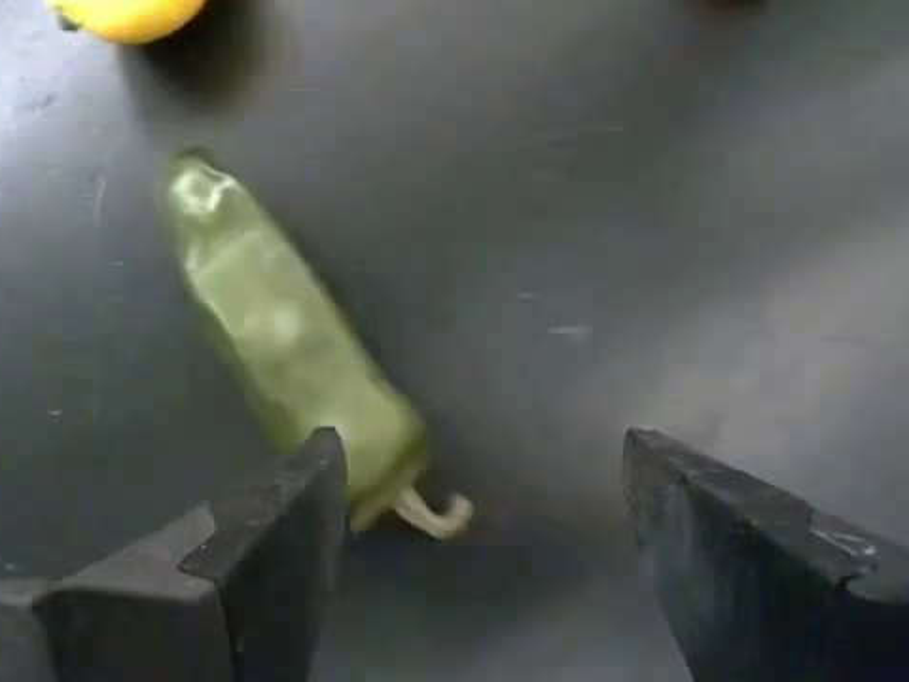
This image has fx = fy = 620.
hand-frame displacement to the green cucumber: Left by 5 cm, up by 0 cm and forward by 5 cm.
